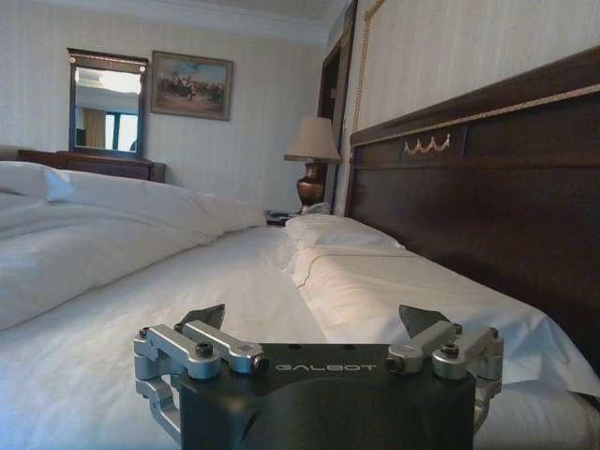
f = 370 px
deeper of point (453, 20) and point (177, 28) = point (177, 28)
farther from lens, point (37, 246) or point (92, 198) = point (92, 198)
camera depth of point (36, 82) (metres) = 3.5
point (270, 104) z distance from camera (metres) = 3.8
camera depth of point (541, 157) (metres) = 0.8
